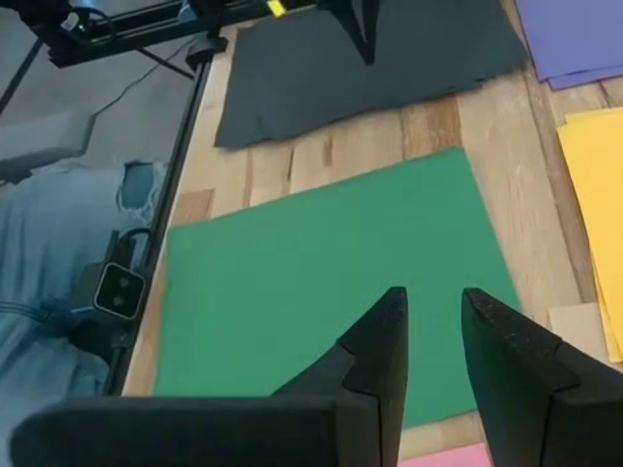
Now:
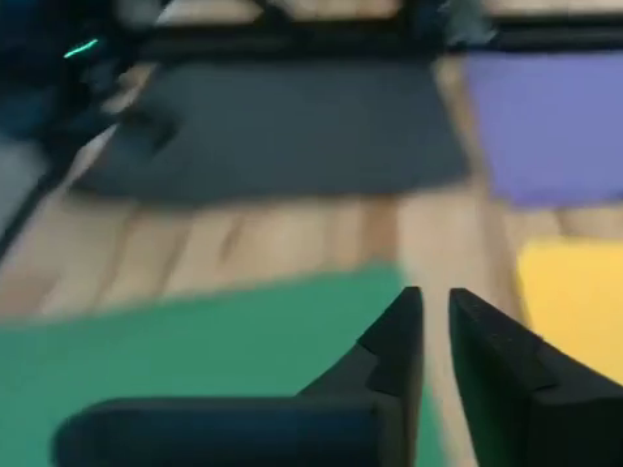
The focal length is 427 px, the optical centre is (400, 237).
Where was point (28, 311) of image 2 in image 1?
[200, 218]
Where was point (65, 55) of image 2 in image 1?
moved
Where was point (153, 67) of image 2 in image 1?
[237, 28]
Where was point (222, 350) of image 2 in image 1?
[337, 226]
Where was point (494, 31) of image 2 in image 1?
out of view
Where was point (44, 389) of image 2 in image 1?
[226, 264]
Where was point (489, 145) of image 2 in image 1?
[534, 36]
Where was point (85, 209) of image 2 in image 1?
[218, 145]
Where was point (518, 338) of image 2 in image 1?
on the gripper
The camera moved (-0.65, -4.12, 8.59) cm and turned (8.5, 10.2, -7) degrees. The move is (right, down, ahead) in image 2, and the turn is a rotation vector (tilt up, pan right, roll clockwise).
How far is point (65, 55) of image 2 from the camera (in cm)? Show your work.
Match in image 1: it moved, so can't triangulate
Depth by eye ~ 30.4 cm
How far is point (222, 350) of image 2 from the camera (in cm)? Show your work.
Match in image 1: (337, 226)
Lens distortion: small
With the camera's turn undone = (337, 226) rotated by (-8.5, -10.2, 7) degrees = (254, 278)
Parallax in y = 278 - 350 = -72 px
Pixels from centre = 278 - 237 = 41 px
Depth = (focal length * move down - pixels from centre * move ahead) / parallax = (427 * (-4.12) - 41 * 8.59) / (-72) = (-1759.24 - 352.19) / (-72) = -2111.43 / (-72) = 29.3 cm
